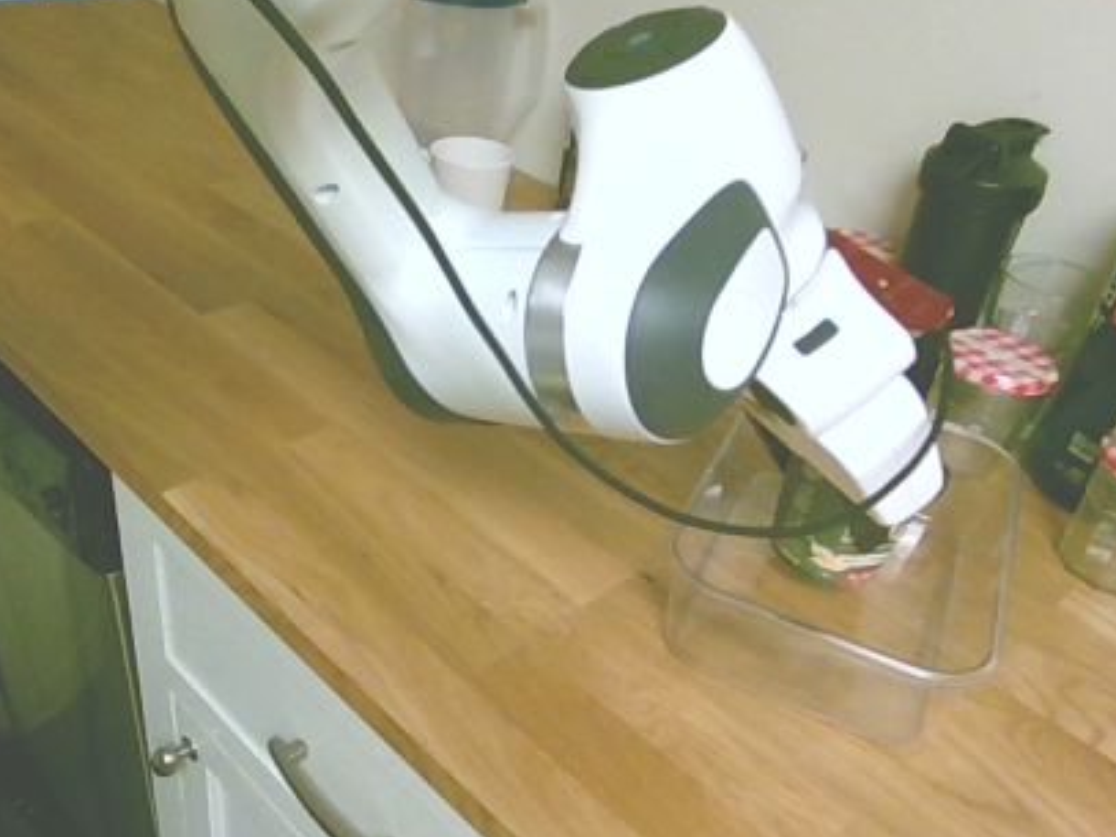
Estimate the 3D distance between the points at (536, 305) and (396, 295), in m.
0.070
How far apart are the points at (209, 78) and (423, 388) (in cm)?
16.2
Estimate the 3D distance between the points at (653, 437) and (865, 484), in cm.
13.5
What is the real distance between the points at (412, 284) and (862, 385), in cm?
20.6
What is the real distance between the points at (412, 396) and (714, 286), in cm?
15.5
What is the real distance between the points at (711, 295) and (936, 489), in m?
0.196
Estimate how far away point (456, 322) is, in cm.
45.7
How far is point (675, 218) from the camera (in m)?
0.414
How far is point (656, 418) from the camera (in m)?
0.421
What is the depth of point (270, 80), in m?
0.351
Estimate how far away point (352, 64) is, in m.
0.393
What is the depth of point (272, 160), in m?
0.411
